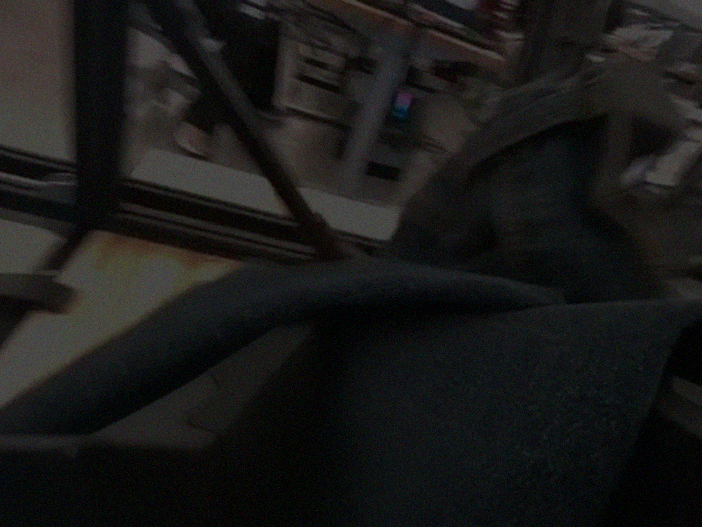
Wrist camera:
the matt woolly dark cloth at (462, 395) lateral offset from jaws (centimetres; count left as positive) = -0.5
